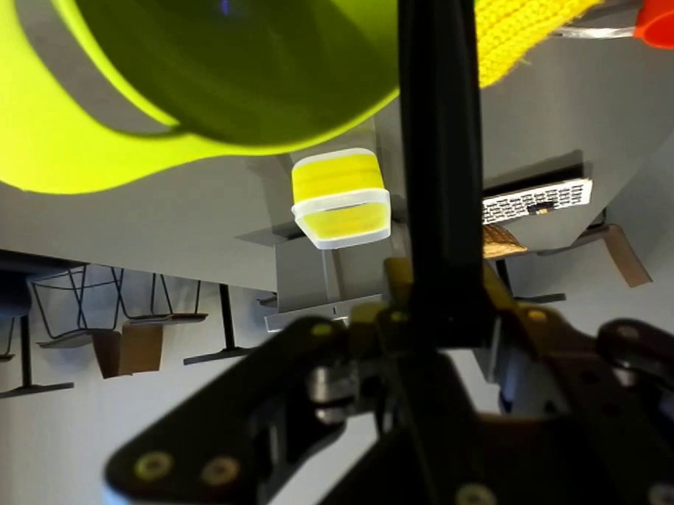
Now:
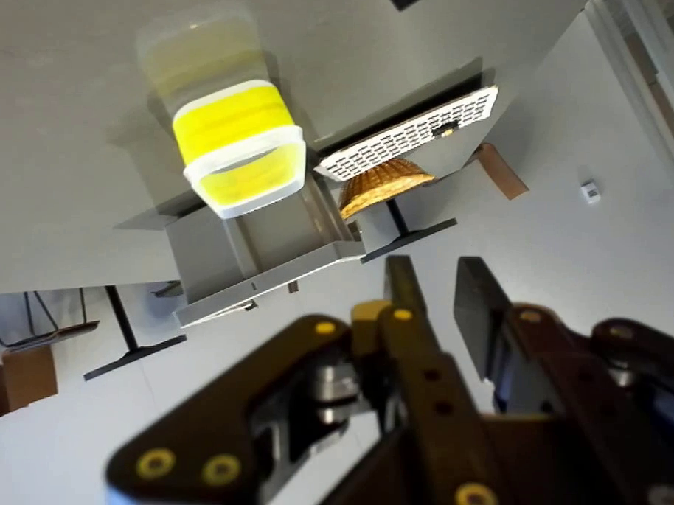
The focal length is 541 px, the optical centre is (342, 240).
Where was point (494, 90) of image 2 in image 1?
[588, 181]
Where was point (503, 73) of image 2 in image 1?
[602, 168]
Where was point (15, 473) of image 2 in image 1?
[109, 431]
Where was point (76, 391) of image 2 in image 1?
[174, 371]
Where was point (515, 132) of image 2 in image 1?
[648, 218]
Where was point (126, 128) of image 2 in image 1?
[257, 167]
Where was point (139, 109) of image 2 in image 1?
[268, 155]
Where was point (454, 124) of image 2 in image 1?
[550, 204]
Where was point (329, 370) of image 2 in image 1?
moved
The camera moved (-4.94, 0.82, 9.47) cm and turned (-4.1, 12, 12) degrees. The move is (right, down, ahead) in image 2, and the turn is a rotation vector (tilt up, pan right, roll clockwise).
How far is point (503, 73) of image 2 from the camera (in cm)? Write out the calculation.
Match in image 1: (602, 168)
Lens distortion: small
With the camera's turn undone = (602, 168) rotated by (4.1, -12, -12) degrees = (454, 96)
Disparity in x = 454 - 503 = -49 px
Pixels from centre = 454 - 342 = 112 px
Depth = (focal length * move right - pixels from centre * move ahead) / disparity = (541 * (-4.94) - 112 * 9.47) / (-49) = (-2672.54 - 1060.64) / (-49) = -3733.18 / (-49) = 76.2 cm
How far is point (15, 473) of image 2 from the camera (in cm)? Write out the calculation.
Match in image 1: (109, 431)
Lens distortion: small
With the camera's turn undone = (109, 431) rotated by (4.1, -12, -12) degrees = (16, 467)
Disparity in y = 467 - 473 = -6 px, too small to triangulate
Depth by eye: about 303.3 cm
